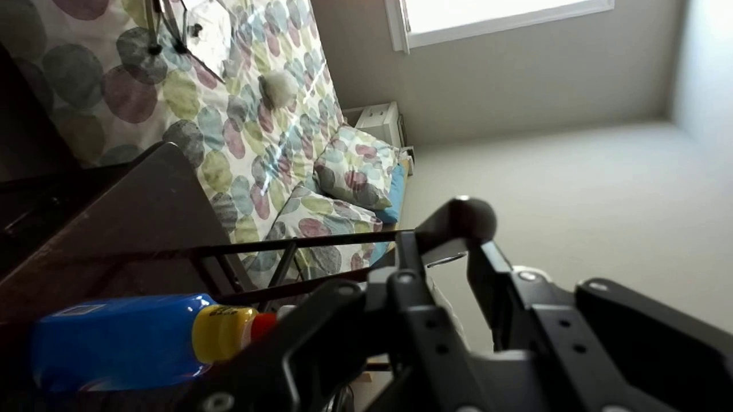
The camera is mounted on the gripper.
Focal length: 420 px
1. So how far away from us is the surface at x=112, y=45 in this picture (feet)? Number only.
3.5
2. Roughly how far is the surface at x=268, y=183 from the surface at x=112, y=45 in the actual scene (feet)? Number only.
2.5
3. Estimate the camera's range to the surface at x=617, y=138. Report lengths in feet. Number only.
10.0
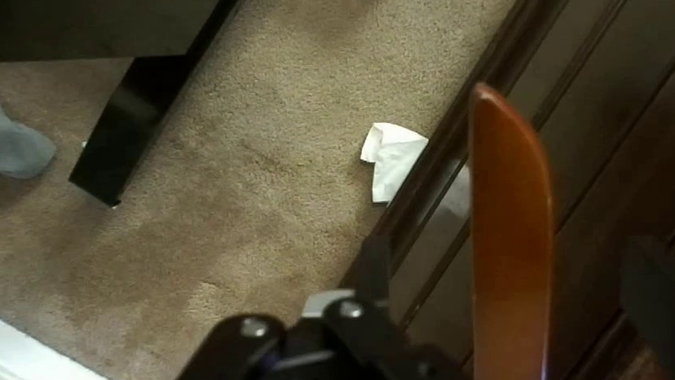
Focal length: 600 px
4. So how far away from us is the surface at x=531, y=183 in this picture (feet)? Number only.
0.5
5. Roughly how far is the surface at x=46, y=289 from the surface at x=656, y=142 in the actual scene (feet)? Number only.
3.7
6. Estimate the camera's range to the surface at x=333, y=232. Report lengths in feet. Number only.
3.4
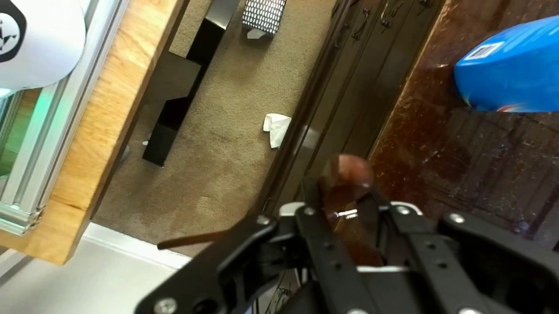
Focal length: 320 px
7. So how far away from us is the surface at x=25, y=92 in this picture (feet)? Number only.
1.4
8. Roughly how far is the surface at x=156, y=22 from the surface at x=25, y=92 in the actual scene (feet)? Number only.
0.6
9. Estimate the camera's range to the surface at x=121, y=190. Report lengths in feet. Number only.
4.1
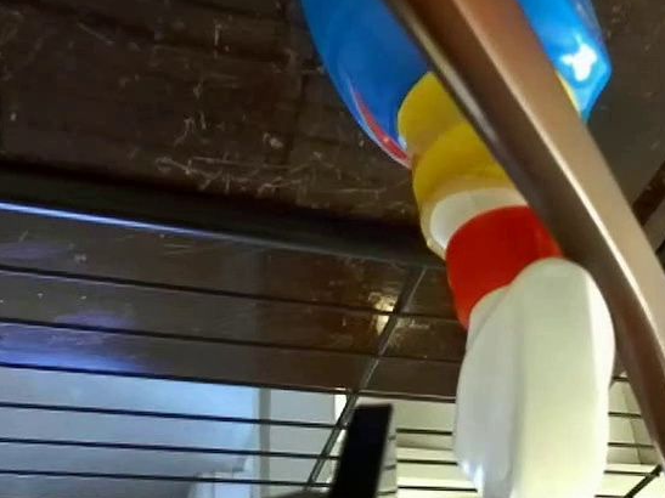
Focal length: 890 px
10. So how far away from us is the surface at x=411, y=106 in this picture (feet)? Number only.
0.8
11. Roughly how far is the surface at x=161, y=33 from the surface at x=520, y=147 in the actual scene (feet)? Number only.
0.9
12. Estimate the camera's range to the surface at x=161, y=33. Report lengths in feet. Number only.
1.4
